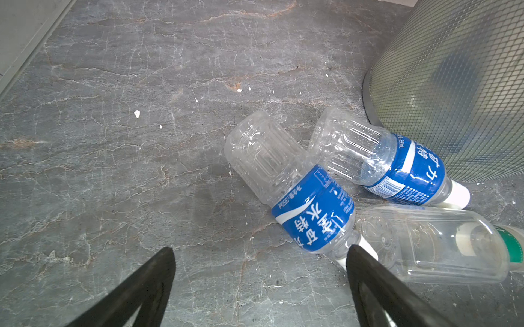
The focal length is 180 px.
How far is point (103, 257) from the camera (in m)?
0.169
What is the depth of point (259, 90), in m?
0.257
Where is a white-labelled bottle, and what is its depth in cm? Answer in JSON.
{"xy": [450, 232], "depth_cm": 16.5}
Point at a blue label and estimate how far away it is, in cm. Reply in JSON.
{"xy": [313, 211], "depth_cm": 14.4}
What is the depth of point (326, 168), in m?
0.186
